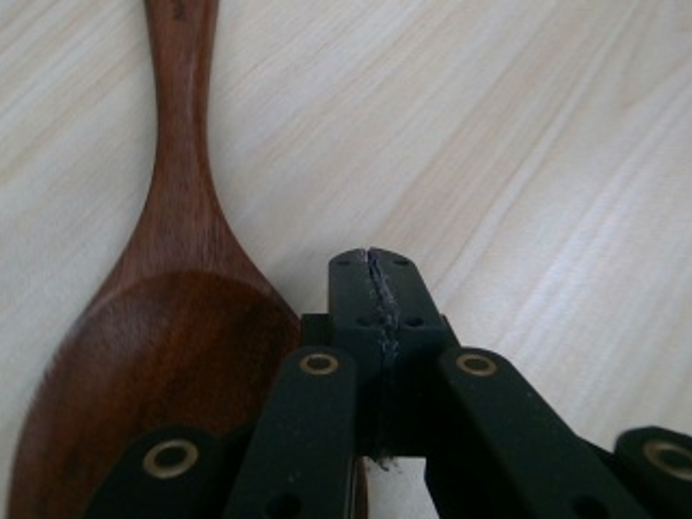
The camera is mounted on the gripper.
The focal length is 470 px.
Let me know the depth of the table at pixel (571,163). No need to be exact.
The depth is 15 cm.

Estimate the camera's range to the dark wooden spoon at pixel (167,357). No need to be exact.
9 cm, roughly.

In terms of depth, which comes first from the camera: point (143,411) or point (68,290)?
Point (143,411), I think.

Does point (50,104) sit beyond the 27 cm mark from the camera? (yes/no)
No.

depth from camera for point (643,232)
No need to be exact.
Maybe 14 cm.

I want to know how far point (602,338) is from the camera. No need to be exact.
Close to 14 cm.

In this picture, how far from the camera is point (76,424)? No need to be exact.
9 cm or so.

